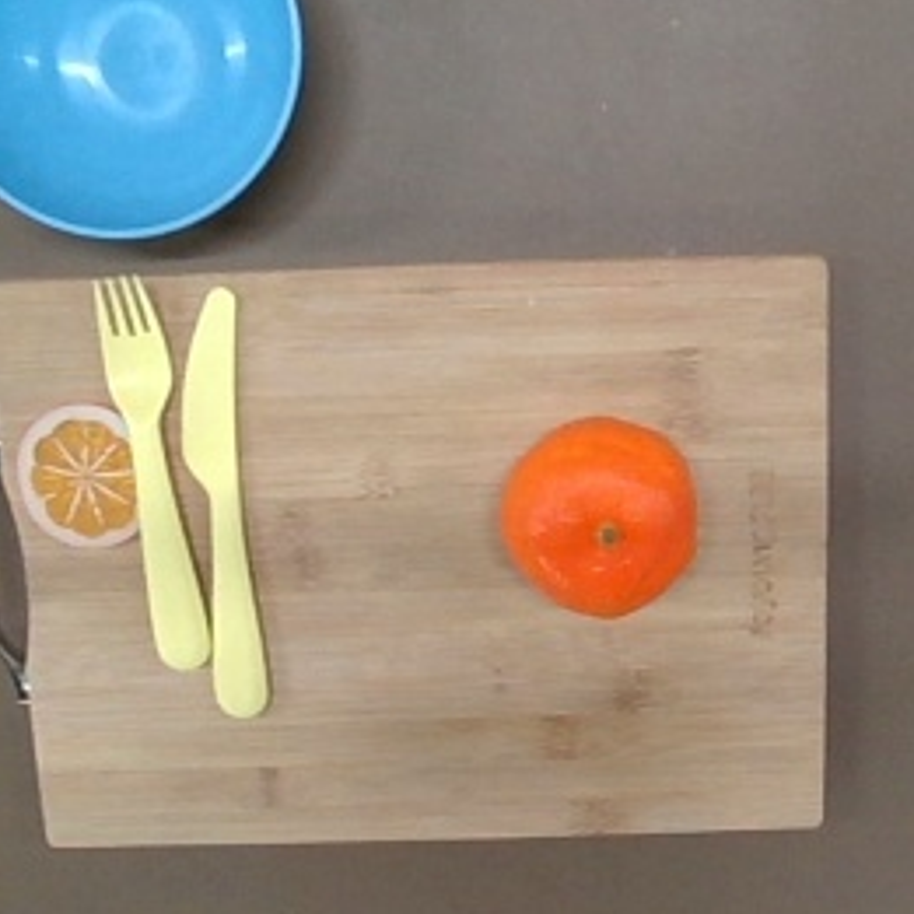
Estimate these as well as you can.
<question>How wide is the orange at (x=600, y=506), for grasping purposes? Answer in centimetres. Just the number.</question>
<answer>7.0</answer>
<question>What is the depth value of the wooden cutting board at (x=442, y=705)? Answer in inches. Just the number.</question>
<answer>22.1</answer>
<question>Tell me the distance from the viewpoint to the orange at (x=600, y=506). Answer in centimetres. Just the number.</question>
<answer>48.6</answer>
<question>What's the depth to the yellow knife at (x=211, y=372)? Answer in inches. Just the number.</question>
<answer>20.9</answer>
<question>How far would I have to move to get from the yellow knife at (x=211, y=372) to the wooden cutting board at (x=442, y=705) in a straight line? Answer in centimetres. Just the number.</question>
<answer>16.4</answer>
